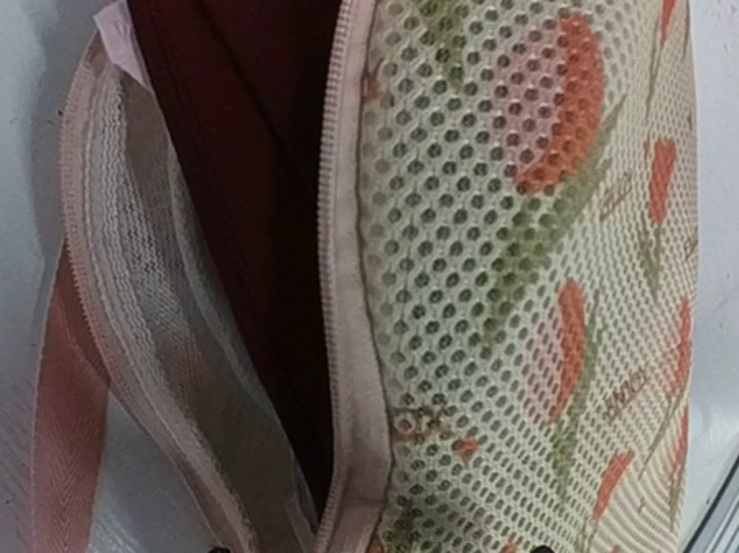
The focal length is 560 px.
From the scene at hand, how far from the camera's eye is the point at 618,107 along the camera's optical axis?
9.1cm

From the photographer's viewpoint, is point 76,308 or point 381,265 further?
point 76,308

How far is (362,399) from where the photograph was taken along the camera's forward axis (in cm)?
8.5

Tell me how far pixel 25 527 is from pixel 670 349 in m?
0.174

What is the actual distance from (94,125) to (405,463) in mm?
79

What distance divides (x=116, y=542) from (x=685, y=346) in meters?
0.166

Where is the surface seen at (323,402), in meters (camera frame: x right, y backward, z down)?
(-0.008, -0.093, 0.021)

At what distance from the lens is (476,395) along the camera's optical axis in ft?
0.299

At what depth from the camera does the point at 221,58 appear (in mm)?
79

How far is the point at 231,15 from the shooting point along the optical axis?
7.7cm

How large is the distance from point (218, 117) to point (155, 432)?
6.6 centimetres

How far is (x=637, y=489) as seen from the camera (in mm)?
149

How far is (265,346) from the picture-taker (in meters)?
0.089

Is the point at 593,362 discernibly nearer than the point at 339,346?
No

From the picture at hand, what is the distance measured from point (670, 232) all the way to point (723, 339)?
8.50 inches

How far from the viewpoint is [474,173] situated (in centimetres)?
8.2

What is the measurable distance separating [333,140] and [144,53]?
0.113 ft

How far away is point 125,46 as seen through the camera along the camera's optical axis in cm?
8.0

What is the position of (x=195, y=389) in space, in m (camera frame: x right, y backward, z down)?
(-0.034, -0.106, 0.022)

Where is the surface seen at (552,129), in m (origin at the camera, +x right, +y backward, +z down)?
(0.030, -0.086, -0.024)
